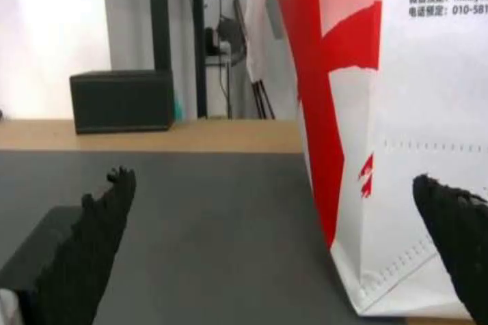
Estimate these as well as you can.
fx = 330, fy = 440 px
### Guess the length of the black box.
211 millimeters

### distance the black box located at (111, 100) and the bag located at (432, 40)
656 millimeters

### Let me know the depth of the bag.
195 millimeters

